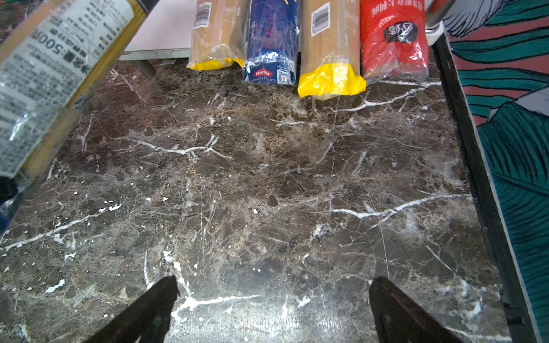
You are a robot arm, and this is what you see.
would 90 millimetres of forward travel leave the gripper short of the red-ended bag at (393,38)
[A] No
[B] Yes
B
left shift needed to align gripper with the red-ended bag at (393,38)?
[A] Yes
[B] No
B
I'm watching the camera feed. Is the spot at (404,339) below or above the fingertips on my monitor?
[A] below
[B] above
A
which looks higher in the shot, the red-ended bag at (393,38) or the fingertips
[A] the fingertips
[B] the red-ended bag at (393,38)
B
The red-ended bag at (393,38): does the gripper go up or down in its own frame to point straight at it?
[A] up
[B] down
A
